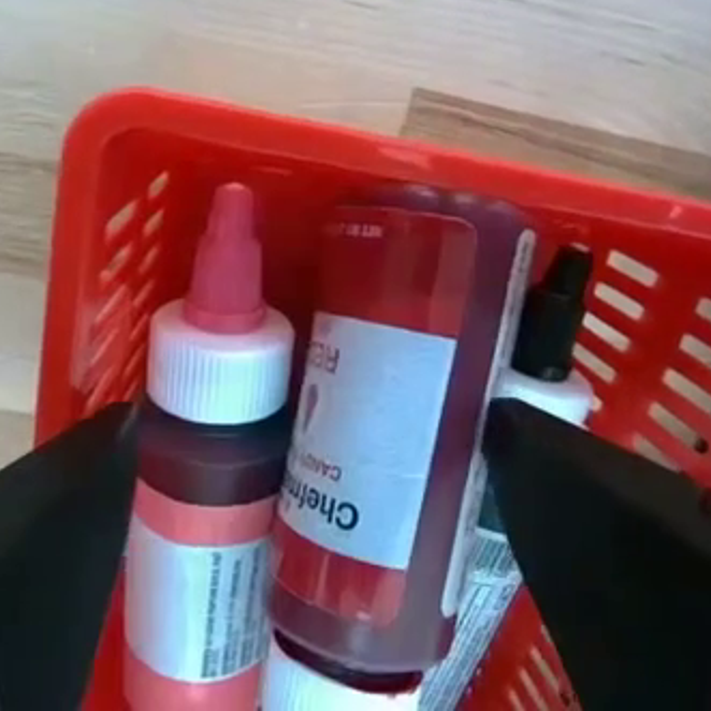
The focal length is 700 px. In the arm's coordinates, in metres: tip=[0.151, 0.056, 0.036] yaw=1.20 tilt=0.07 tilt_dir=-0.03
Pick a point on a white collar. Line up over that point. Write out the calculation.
White collar: pixel (220, 376)
Where the gripper would land: (332, 438)
Gap right in the picture ≈ -0.017 m
Gap up in the picture ≈ 0.008 m
Picture right, in the arm's axes = (cos(yaw), sin(yaw)) = (cos(1.20), sin(1.20)) = (0.362, 0.932)
Picture up, in the arm's axes = (-sin(yaw), cos(yaw)) = (-0.932, 0.362)
Move = gap right · picture right + gap up · picture up = -0.017 · (0.362, 0.932) + 0.008 · (-0.932, 0.362) = (-0.014, -0.013) m
Target = tip + move = (0.151, 0.056) + (-0.014, -0.013) = (0.137, 0.043) m
Distance to move = √((-0.014)² + (-0.013)²) = 0.019 m
Already lined up (within 0.02 m)? 0.019 < 0.02, so yes
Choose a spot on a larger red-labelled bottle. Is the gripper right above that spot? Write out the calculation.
Larger red-labelled bottle: pixel (385, 454)
Where the gripper would land: (332, 438)
Gap right in the picture ≈ 0.008 m
Gap up in the picture ≈ 0.000 m
Picture right, in the arm's axes = (cos(yaw), sin(yaw)) = (cos(1.20), sin(1.20)) = (0.362, 0.932)
Picture up, in the arm's axes = (-sin(yaw), cos(yaw)) = (-0.932, 0.362)
Move = gap right · picture right + gap up · picture up = 0.008 · (0.362, 0.932) + 0.000 · (-0.932, 0.362) = (0.003, 0.007) m
Target = tip + move = (0.151, 0.056) + (0.003, 0.007) = (0.154, 0.063) m
Distance to move = √(0.003² + 0.007²) = 0.008 m
Lined up (within 0.02 m)? 0.008 < 0.02, so yes
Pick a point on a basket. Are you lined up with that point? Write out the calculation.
Basket: pixel (697, 282)
Where the gripper would land: (332, 438)
Gap right in the picture ≈ 0.066 m
Gap up in the picture ≈ 0.018 m
Picture right, in the arm's axes = (cos(yaw), sin(yaw)) = (cos(1.20), sin(1.20)) = (0.362, 0.932)
Picture up, in the arm's axes = (-sin(yaw), cos(yaw)) = (-0.932, 0.362)
Move = gap right · picture right + gap up · picture up = 0.066 · (0.362, 0.932) + 0.018 · (-0.932, 0.362) = (0.007, 0.068) m
Target = tip + move = (0.151, 0.056) + (0.007, 0.068) = (0.158, 0.124) m
Distance to move = √(0.007² + 0.068²) = 0.068 m
Lined up (within 0.02 m)? 0.068 ≥ 0.02, so no
